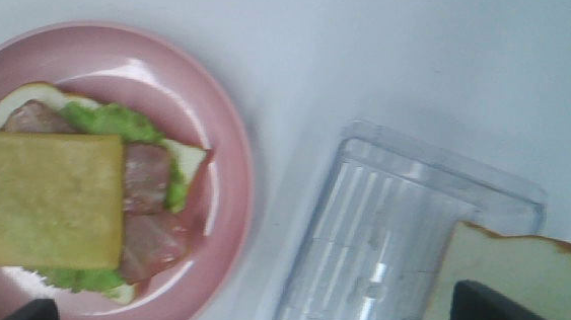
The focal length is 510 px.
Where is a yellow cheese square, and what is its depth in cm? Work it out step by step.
Pixel: (48, 191)
Edges: (46, 266), (50, 134)
Apparent size = √((50 − 46)² + (266 − 134)²) = 132 px
True size ≈ 7.9 cm
Depth = focal length × true size / apparent size = 510 × 7.9 / 132 = 30.5 cm
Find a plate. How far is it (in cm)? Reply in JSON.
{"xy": [109, 63], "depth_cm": 32.9}
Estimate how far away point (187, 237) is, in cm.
30.5
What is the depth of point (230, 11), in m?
0.346
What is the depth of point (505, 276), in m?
0.287
